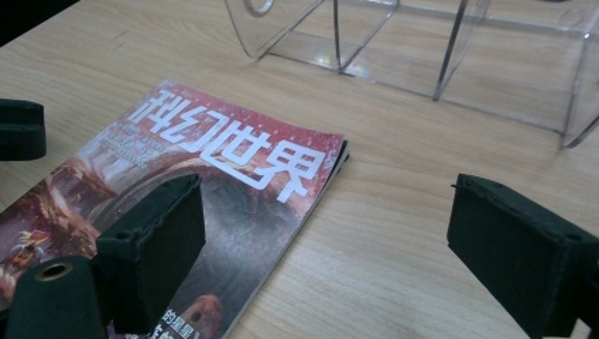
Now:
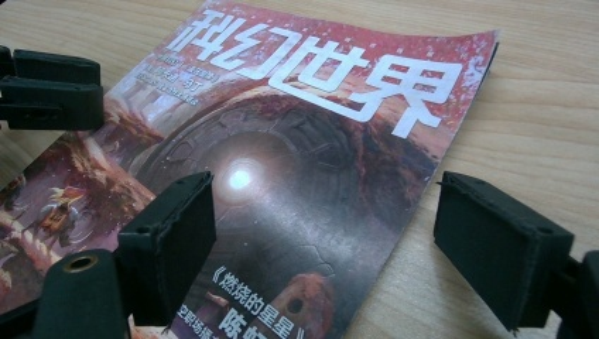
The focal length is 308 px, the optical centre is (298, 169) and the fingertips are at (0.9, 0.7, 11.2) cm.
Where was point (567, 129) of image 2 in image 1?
[385, 199]
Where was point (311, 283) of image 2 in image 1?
[208, 301]
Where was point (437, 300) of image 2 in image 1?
[292, 314]
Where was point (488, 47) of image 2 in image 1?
[338, 144]
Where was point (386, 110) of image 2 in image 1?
[276, 182]
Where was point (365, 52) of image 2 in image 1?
[269, 137]
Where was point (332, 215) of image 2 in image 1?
[229, 254]
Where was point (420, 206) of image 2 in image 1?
[289, 250]
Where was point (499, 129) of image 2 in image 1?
[346, 197]
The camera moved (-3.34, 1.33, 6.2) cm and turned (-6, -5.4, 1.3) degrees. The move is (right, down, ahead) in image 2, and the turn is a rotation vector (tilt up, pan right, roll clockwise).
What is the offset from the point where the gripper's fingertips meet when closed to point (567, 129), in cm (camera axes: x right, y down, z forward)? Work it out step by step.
Match in image 1: (385, 199)
Lens distortion: small
With the camera's turn undone = (385, 199) rotated by (6, 5.4, -1.3) degrees = (417, 165)
Shift in x = 417 - 567 = -150 px
Pixels from centre = 417 - 298 = 119 px
Depth = (focal length · move right - pixels from centre · move ahead) / shift = (308 · (-3.34) - 119 · 6.2) / (-150) = (-1028.72 - 737.8) / (-150) = -1766.52 / (-150) = 11.8 cm
Right of the camera = (x - centre x) · depth / focal length = (567 - 298) · 11.8 / 308 = 10.3 cm
Down from the camera = (y - centre y) · depth / focal length = (129 - 169) · 11.8 / 308 = -1.5 cm
From the fingertips = (right, down, depth) - fingertips = (10.3, -1.5, 11.8) - (0.9, 0.7, 11.2) = (9.4, -2.2, 0.6) cm
Would closing now pinch that exact spot? no
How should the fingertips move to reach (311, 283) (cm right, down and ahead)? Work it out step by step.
Match in image 1: (208, 301)
Lens distortion: small
With the camera's turn undone = (208, 301) rotated by (6, 5.4, -1.3) degrees = (244, 263)
Shift in x = 244 - 311 = -67 px
Pixels from centre = 244 - 298 = -54 px
Depth = (focal length · move right - pixels from centre · move ahead) / shift = (308 · (-3.34) - (-54) · 6.2) / (-67) = (-1028.72 - (-334.8)) / (-67) = -693.92 / (-67) = 10.4 cm
Right of the camera = (x - centre x) · depth / focal length = (311 - 298) · 10.4 / 308 = 0.4 cm
Down from the camera = (y - centre y) · depth / focal length = (283 - 169) · 10.4 / 308 = 3.8 cm
From the fingertips = (right, down, depth) - fingertips = (0.4, 3.8, 10.4) - (0.9, 0.7, 11.2) = (-0.5, 3.1, -0.8) cm
Would closing now pinch that exact spot? no
